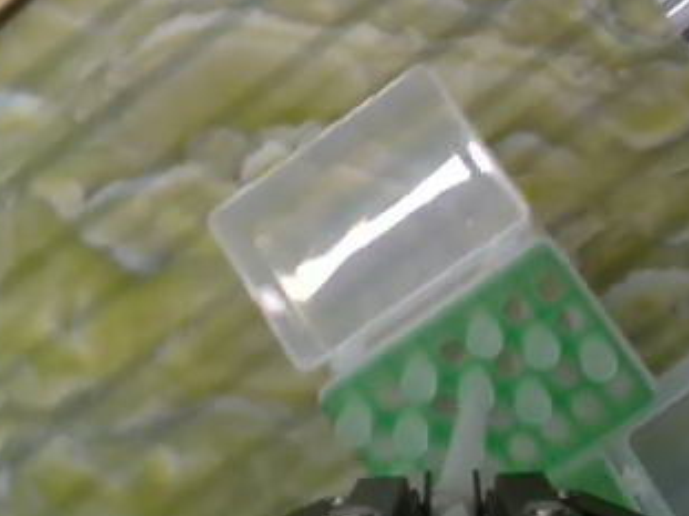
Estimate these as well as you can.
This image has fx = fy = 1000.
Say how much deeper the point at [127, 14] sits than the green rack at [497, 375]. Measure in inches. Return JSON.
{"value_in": 5.2}
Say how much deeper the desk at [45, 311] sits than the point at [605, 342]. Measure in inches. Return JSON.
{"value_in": 7.1}
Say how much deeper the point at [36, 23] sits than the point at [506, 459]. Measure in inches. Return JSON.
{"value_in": 5.0}
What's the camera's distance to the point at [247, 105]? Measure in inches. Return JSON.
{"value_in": 21.9}
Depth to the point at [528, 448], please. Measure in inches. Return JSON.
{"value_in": 17.0}
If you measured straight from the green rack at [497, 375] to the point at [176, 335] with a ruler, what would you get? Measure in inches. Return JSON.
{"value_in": 8.9}
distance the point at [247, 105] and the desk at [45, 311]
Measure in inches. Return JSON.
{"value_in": 6.4}
